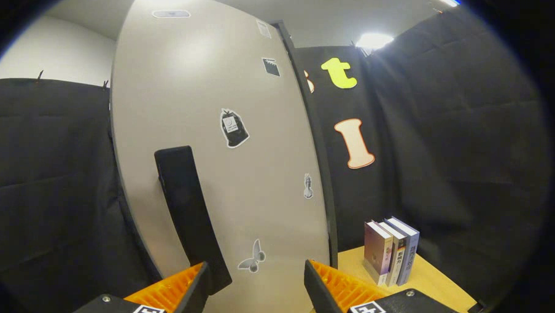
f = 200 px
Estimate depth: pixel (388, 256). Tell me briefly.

Looks like 18.4in.

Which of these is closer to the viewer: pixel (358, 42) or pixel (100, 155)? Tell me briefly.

Pixel (100, 155) is closer to the camera.

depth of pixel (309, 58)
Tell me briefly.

Approximately 43.5in.

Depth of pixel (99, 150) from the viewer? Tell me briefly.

31.3in.

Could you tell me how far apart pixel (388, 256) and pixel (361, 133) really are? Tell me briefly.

Looks like 29.7in.

